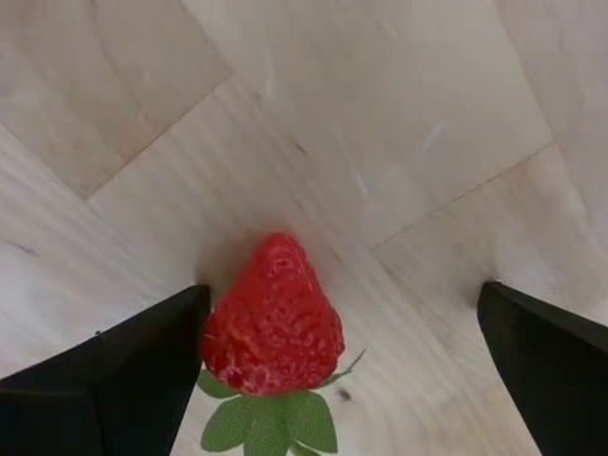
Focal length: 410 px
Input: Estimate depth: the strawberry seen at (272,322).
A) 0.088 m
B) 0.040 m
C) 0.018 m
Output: A
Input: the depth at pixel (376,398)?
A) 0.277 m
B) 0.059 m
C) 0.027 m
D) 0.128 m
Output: D
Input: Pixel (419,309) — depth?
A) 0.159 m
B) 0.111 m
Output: B
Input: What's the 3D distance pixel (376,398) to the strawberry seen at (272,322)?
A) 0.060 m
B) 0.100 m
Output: A
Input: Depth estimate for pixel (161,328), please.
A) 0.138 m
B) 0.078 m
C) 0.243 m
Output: B
